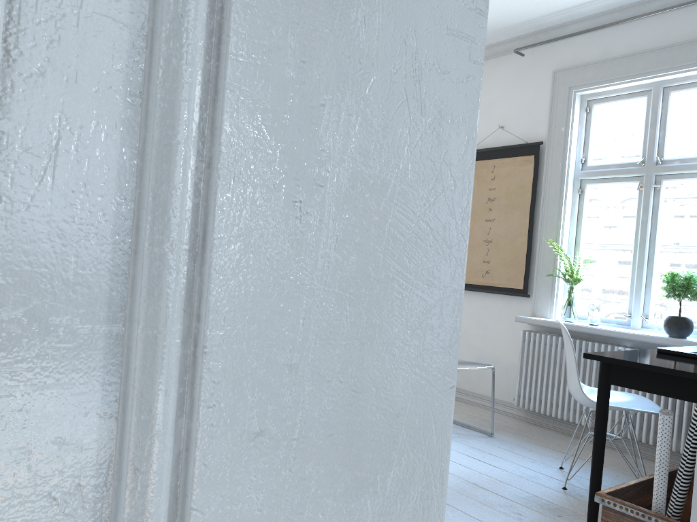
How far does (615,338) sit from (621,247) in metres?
0.62

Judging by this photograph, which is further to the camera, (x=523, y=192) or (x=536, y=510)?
(x=523, y=192)

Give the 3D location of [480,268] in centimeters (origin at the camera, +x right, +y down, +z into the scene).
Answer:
(104, -3, 475)

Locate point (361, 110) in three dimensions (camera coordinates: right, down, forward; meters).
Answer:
(0.00, -0.06, 0.22)

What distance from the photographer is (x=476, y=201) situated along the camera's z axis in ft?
15.8

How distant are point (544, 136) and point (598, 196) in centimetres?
60

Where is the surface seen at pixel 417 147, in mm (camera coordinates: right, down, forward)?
(28, -50, 240)

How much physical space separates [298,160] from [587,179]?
4397 millimetres

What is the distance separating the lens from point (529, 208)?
441cm

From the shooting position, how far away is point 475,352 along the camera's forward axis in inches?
188

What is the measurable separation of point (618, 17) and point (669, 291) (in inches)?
71.8

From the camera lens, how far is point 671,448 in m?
3.59

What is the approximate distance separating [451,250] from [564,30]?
4.56m

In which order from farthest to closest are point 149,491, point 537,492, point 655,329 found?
1. point 655,329
2. point 537,492
3. point 149,491

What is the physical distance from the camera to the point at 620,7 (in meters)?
3.89

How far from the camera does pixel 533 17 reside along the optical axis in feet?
13.6

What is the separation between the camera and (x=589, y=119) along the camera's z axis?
4.23 metres

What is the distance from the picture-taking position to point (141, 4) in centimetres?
18

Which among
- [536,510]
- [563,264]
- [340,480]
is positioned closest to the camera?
[340,480]

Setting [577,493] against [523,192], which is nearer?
[577,493]

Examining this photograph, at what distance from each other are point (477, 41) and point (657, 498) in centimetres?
220

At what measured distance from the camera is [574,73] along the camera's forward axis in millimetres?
4207
